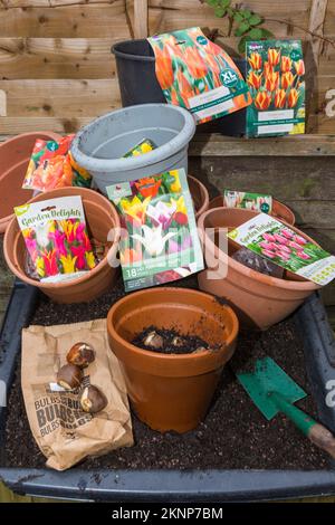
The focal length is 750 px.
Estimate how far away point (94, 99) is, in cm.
153.6
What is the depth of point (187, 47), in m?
1.270
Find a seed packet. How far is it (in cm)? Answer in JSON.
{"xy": [156, 230], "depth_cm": 121.2}
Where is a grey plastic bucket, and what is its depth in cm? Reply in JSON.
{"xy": [126, 135], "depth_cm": 130.0}
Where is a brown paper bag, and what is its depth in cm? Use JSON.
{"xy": [64, 406], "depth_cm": 112.2}
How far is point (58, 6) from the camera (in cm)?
144.6
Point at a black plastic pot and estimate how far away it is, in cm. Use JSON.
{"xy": [151, 88], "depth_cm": 127.4}
